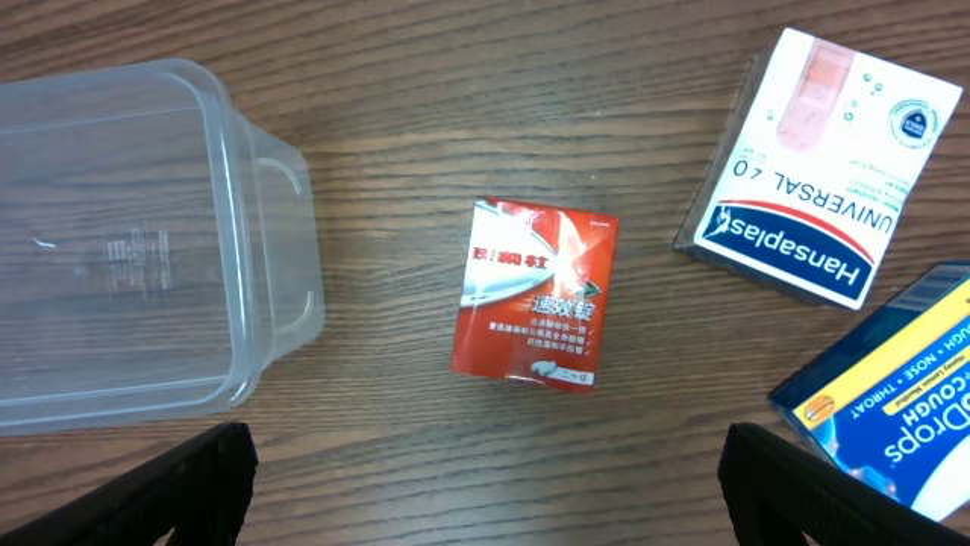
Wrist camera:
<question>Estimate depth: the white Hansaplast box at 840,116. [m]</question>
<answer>Around 0.218 m.</answer>
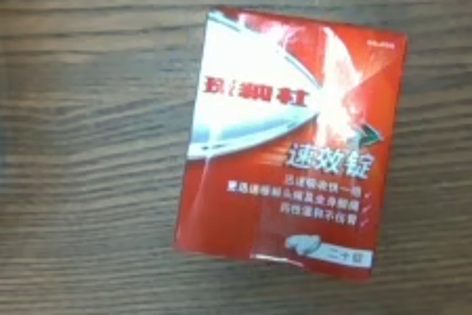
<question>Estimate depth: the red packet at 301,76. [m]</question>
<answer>Around 0.236 m.</answer>
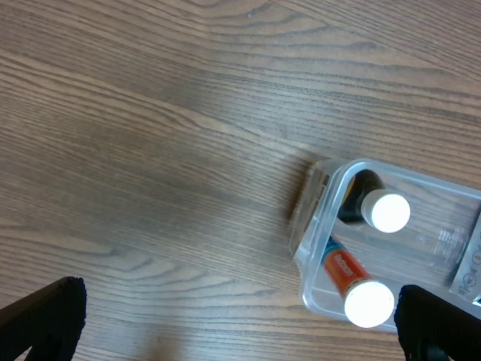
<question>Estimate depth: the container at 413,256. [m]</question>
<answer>Around 0.377 m.</answer>
